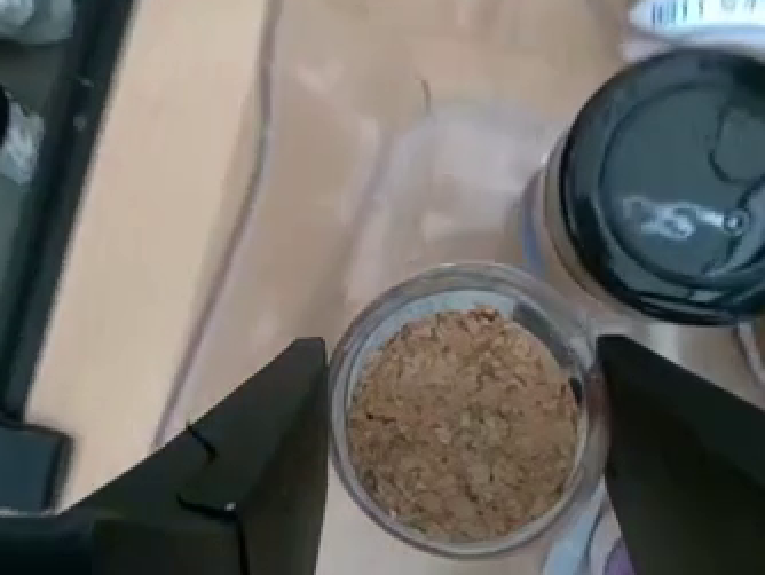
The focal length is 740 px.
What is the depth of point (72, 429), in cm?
23.5
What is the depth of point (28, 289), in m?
0.241
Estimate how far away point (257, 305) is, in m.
0.231
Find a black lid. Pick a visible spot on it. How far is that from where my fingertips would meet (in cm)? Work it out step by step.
Where the fingertips would meet: pixel (461, 367), depth ≈ 10.9 cm
Black lid: pixel (704, 188), depth ≈ 11.2 cm
Forward = object depth − fingertip depth = 11.2 − 10.9 = 0.3 cm
Right of the fingertips ≈ 3.7 cm
Down from the fingertips ≈ -2.6 cm
Distance = √(forward² + right² + down²) = √(0.3² + 3.7² + (-2.6)²) = 4.5 cm
